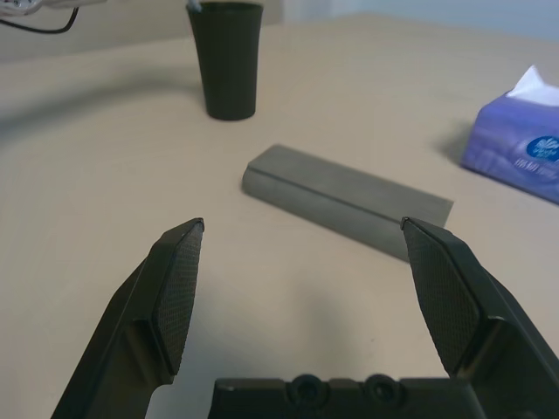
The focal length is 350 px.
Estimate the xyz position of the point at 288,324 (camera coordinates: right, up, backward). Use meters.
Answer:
(0.008, -0.070, -0.209)

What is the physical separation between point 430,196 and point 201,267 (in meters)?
0.182

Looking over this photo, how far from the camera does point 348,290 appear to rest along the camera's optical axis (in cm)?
23.0

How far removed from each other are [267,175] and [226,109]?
0.163 m

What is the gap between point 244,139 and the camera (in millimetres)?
390

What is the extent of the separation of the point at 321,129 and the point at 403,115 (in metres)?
0.121

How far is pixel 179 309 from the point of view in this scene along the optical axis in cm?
9.8

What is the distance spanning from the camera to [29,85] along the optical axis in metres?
0.499

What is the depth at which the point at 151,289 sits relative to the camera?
0.086m

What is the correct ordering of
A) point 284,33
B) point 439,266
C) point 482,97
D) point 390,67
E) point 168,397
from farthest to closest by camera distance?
point 284,33, point 390,67, point 482,97, point 168,397, point 439,266

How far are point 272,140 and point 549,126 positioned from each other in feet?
0.839

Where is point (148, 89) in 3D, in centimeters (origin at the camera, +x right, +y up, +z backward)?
(-18.7, 17.9, -50.7)

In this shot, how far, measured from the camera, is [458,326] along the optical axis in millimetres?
86

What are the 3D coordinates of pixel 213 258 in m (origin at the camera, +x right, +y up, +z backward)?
(-0.045, -0.036, -0.249)

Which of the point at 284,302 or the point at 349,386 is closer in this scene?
the point at 349,386

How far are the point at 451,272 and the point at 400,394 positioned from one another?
1.73 inches

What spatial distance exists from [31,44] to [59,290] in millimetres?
739

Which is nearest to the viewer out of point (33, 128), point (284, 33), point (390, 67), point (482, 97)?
point (33, 128)

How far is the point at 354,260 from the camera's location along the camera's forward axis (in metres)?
0.251

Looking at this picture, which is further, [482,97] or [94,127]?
[482,97]

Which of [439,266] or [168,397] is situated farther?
[168,397]

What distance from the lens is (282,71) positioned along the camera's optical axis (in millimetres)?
586

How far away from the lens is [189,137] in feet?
1.280
